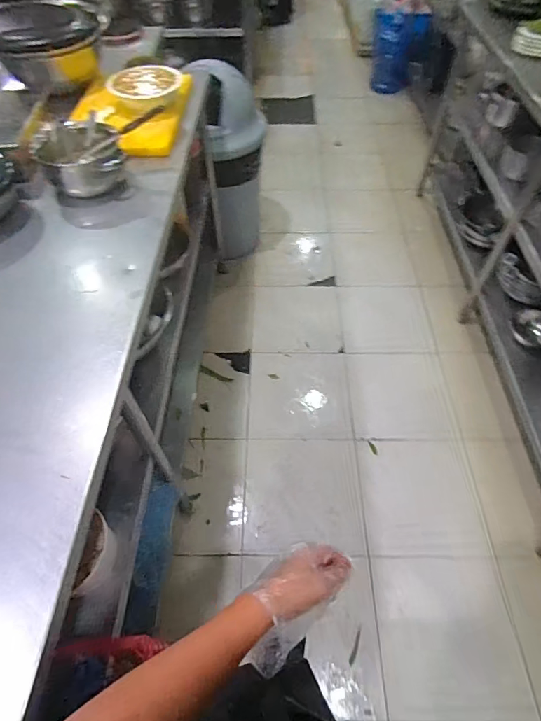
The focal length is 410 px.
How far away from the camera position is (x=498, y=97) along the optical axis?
5.806 feet

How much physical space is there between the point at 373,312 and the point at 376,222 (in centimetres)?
80.1

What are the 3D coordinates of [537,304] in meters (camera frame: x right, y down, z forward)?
(1.021, -0.216, 1.582)

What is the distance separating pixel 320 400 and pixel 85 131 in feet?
4.036

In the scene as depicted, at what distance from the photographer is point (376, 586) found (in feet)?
4.373

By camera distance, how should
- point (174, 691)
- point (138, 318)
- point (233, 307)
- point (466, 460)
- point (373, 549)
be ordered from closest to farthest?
point (174, 691), point (138, 318), point (373, 549), point (466, 460), point (233, 307)

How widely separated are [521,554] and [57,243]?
172.9cm

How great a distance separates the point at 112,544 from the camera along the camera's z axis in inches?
33.90

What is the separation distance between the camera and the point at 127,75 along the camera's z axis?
1253 mm

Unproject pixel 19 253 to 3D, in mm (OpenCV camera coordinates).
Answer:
(-575, -245, 946)

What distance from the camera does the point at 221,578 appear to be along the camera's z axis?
137.6 cm

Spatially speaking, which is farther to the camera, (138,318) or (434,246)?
(434,246)

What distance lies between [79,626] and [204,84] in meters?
1.617

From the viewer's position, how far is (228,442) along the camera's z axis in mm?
1635

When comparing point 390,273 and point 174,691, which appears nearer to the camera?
point 174,691

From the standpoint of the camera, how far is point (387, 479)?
59.99 inches

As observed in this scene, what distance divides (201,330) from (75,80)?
939 mm

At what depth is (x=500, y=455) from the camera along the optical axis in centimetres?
160.5

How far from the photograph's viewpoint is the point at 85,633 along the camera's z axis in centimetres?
77.0

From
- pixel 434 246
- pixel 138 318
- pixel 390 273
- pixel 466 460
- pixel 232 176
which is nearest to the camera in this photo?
pixel 138 318

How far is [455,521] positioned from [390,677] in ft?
1.704

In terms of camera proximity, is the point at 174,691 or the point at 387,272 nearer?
the point at 174,691

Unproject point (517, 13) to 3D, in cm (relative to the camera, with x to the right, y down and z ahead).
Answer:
(94.0, -132.2, 157.3)
